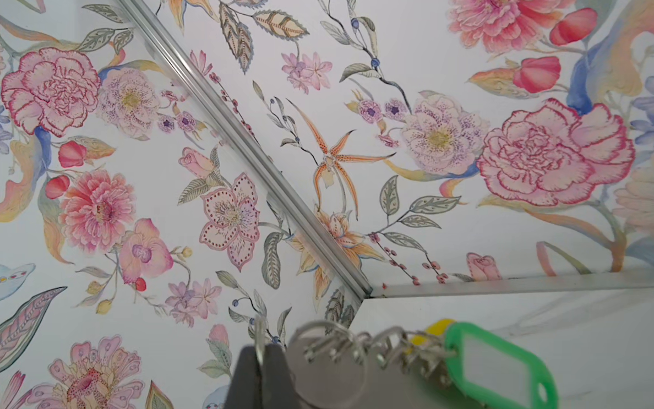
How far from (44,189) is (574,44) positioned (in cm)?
71.7

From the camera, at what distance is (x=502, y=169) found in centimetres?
53.0

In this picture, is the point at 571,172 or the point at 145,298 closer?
the point at 571,172

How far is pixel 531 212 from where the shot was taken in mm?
553

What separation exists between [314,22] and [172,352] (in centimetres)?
54.6

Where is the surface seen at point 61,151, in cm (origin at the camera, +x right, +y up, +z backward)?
(-44.8, 8.2, -54.7)

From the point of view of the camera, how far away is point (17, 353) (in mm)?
474

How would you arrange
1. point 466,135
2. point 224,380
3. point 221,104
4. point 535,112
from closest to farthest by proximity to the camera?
point 535,112 < point 466,135 < point 224,380 < point 221,104

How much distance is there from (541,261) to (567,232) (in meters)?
0.066

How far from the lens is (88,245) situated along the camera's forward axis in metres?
0.553

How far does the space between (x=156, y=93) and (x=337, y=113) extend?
366 millimetres

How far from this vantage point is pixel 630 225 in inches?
19.79

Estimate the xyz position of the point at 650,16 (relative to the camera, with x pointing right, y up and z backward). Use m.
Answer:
(0.278, 0.158, -0.367)

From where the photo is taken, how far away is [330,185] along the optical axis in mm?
729

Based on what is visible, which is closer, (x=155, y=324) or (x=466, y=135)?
(x=466, y=135)

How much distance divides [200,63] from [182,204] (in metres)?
0.272

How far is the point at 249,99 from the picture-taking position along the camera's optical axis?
691 mm

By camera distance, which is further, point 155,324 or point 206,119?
point 206,119

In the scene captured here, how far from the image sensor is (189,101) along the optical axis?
71.2 cm

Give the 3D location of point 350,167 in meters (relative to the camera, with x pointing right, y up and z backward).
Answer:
(0.035, 0.066, -0.670)

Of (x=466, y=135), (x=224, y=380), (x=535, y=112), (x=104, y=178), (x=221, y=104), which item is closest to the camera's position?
(x=535, y=112)

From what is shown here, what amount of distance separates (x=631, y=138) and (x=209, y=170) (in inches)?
23.99

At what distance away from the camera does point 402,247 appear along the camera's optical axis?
735 mm
